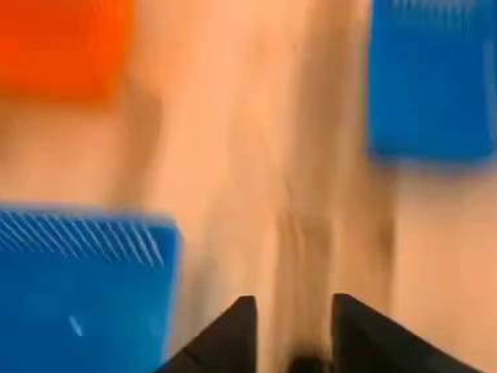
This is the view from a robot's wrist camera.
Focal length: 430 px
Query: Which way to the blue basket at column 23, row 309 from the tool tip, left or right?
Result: Left.
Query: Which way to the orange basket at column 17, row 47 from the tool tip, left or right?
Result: Left.
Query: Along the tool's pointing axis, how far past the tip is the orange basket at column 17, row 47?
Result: 19.5 centimeters ahead.
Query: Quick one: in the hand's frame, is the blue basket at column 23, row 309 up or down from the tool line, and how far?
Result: You'd move 7.7 centimeters down.
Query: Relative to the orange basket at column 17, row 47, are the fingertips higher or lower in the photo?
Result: The fingertips are lower in the photo.
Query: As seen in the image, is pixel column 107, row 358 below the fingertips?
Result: Yes.
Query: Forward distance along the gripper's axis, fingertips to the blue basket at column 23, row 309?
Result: It's 14.1 centimeters.
